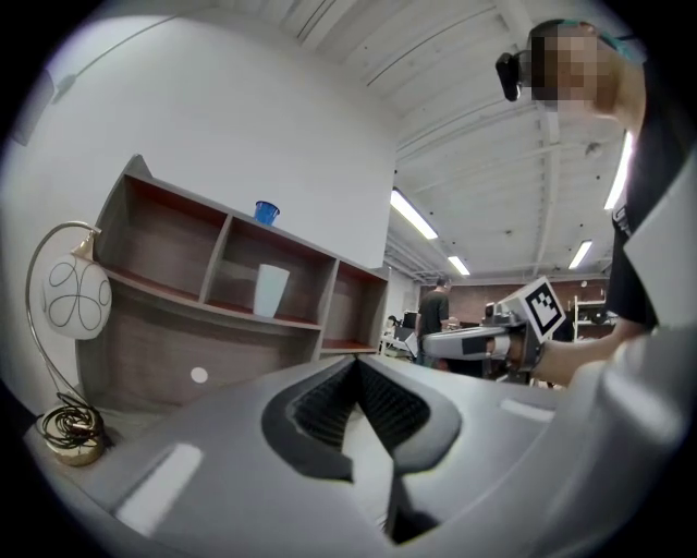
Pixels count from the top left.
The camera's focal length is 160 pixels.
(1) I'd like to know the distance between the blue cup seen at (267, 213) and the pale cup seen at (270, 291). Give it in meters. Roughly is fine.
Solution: 0.21 meters
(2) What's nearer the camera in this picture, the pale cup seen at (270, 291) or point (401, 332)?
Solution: the pale cup seen at (270, 291)
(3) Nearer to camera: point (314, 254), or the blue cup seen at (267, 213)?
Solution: the blue cup seen at (267, 213)
